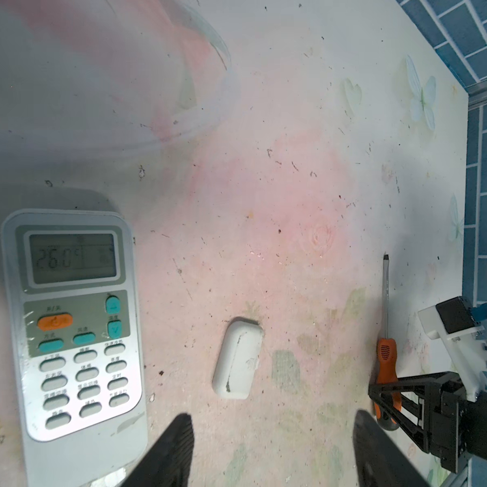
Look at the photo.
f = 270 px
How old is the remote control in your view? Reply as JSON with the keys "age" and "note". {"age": null, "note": "The remote control's age can't be told from the photo."}
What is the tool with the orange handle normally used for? Turning screws
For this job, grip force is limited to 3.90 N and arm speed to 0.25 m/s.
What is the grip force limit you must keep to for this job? The grip force limit is 3.90 N.
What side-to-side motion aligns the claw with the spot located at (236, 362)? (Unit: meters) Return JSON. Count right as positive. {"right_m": -0.024}
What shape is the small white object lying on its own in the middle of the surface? It is an elongated rectangle with rounded corners.
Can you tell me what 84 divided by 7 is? 84 divided by 7 is 12.
